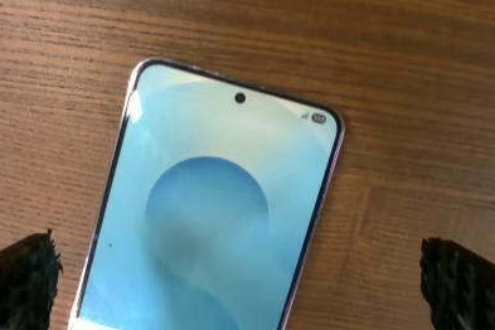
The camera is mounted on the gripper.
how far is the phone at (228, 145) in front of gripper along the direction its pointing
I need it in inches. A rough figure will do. 2
